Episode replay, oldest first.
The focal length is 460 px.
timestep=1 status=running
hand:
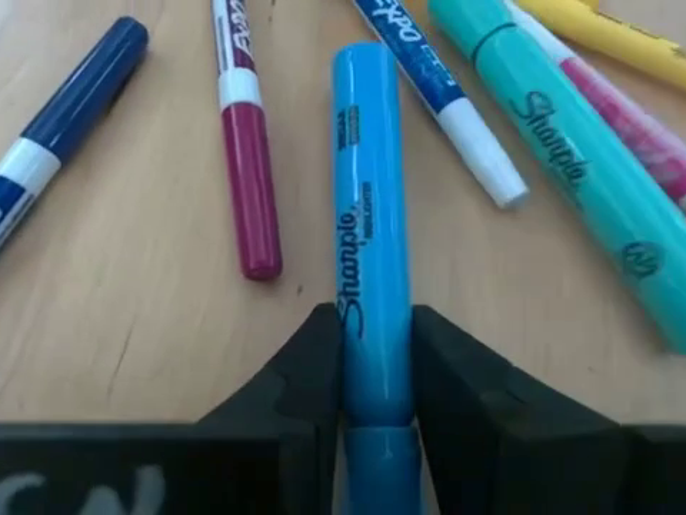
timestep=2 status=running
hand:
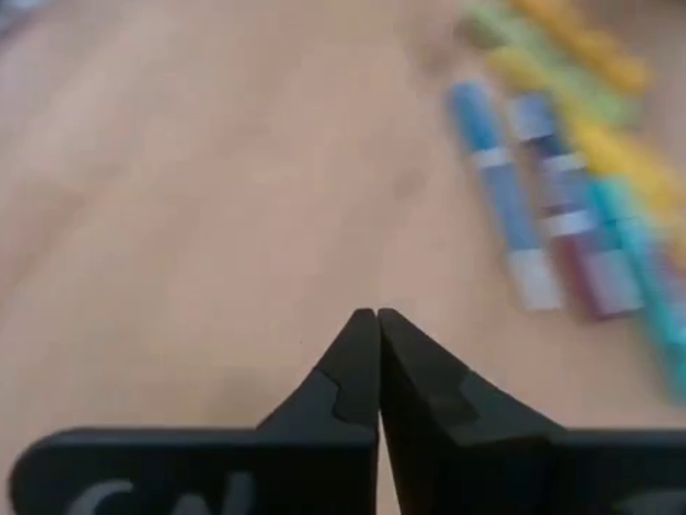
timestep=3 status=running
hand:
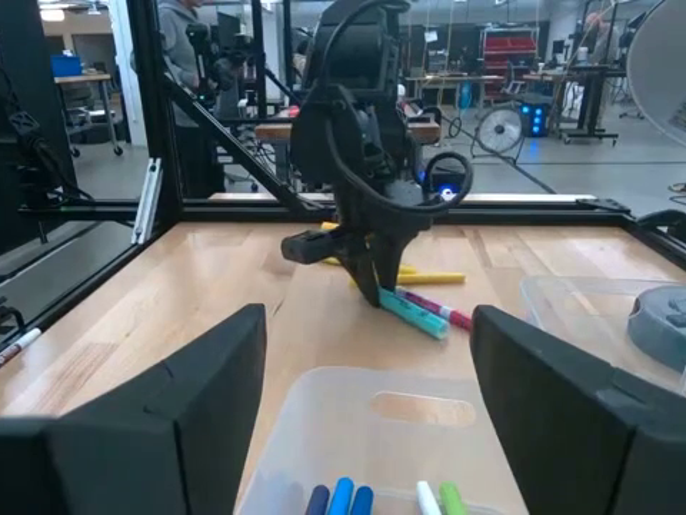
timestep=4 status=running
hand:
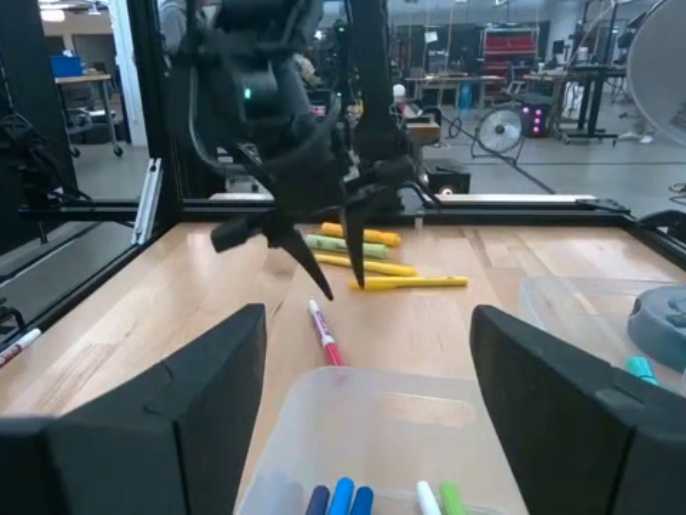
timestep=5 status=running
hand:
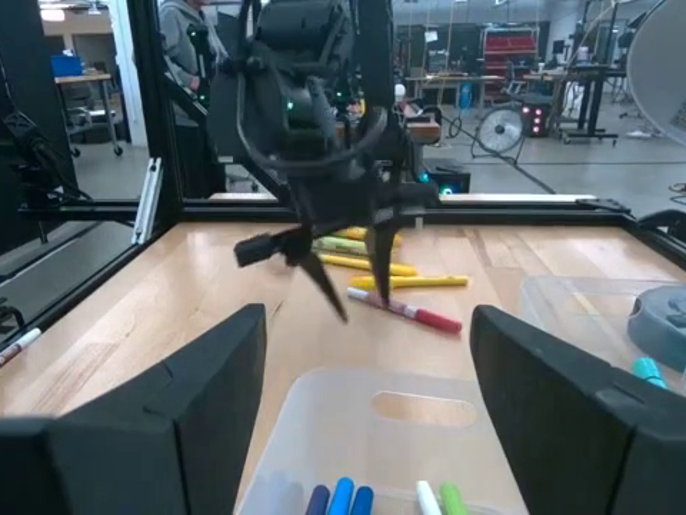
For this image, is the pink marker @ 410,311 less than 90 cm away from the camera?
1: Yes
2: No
1
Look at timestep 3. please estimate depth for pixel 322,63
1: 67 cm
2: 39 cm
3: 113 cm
2
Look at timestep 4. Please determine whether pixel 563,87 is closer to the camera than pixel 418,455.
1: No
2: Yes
1
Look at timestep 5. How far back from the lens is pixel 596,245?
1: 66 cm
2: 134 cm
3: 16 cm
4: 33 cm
1
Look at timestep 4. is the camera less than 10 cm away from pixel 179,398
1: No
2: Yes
2
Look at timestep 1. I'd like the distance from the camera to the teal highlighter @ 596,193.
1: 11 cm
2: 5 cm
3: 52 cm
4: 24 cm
1
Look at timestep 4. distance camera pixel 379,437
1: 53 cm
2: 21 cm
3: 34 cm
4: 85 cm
3
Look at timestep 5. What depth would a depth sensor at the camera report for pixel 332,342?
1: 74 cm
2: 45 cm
2
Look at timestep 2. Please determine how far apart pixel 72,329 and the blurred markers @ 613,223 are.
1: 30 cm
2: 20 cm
1
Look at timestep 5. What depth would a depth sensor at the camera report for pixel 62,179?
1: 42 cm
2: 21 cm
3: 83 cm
3
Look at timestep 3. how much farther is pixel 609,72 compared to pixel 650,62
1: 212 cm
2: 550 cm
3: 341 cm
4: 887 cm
3
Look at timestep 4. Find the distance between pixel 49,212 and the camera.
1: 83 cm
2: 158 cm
1
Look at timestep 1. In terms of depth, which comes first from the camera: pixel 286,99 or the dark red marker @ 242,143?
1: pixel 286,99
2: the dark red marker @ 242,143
2
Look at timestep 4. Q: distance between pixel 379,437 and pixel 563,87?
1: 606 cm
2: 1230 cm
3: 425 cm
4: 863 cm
3
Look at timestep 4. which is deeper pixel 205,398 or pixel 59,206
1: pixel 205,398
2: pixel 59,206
2
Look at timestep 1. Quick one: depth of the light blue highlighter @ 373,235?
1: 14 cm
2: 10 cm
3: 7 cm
2
